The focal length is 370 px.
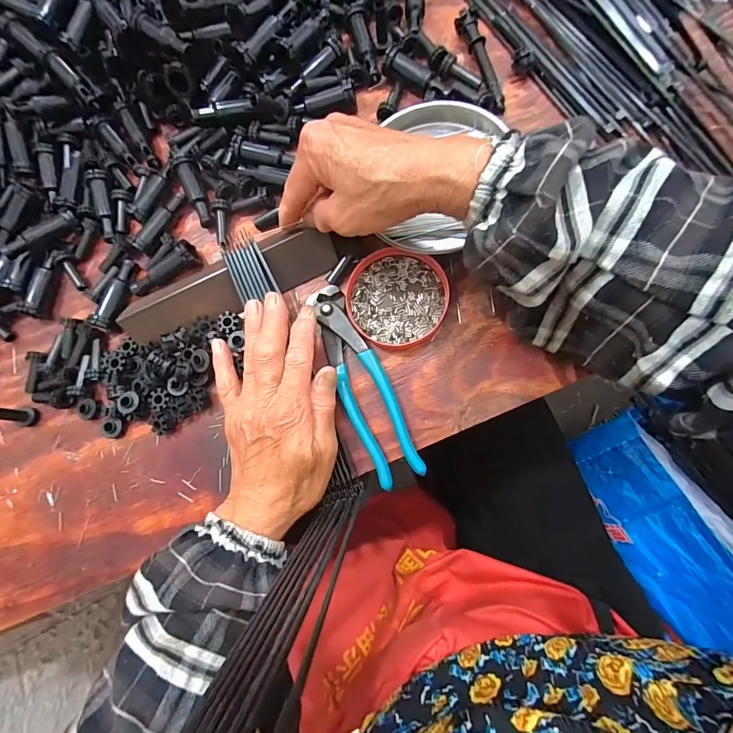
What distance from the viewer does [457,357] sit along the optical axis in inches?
11.43

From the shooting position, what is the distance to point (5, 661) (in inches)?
22.35

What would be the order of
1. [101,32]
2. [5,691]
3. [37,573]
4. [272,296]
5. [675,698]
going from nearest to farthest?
[675,698] → [272,296] → [37,573] → [101,32] → [5,691]

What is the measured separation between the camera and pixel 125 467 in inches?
12.40

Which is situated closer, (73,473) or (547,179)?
(547,179)

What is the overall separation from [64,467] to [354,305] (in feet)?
0.96

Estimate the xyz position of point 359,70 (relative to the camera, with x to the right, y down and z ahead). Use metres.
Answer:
(-0.006, -0.264, 0.327)

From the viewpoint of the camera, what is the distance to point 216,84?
34.4 cm

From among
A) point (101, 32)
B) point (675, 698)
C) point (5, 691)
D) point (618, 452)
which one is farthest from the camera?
point (618, 452)

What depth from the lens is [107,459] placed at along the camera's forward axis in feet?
1.05

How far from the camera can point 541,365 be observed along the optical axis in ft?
0.92

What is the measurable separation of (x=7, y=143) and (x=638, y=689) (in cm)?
62.5

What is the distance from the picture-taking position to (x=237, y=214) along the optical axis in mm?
341

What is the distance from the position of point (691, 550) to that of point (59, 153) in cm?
124.1

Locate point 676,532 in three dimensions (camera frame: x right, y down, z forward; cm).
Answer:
(67.4, 36.0, 79.8)

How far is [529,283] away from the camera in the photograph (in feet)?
0.67

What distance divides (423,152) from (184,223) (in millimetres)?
248

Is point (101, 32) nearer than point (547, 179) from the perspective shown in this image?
No

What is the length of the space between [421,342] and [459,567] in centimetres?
28.9

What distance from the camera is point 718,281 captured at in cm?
16.6

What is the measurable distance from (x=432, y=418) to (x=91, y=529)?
0.999 ft

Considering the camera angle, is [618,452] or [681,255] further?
[618,452]

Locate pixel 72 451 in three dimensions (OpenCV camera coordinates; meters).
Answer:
(-0.261, 0.075, 0.325)
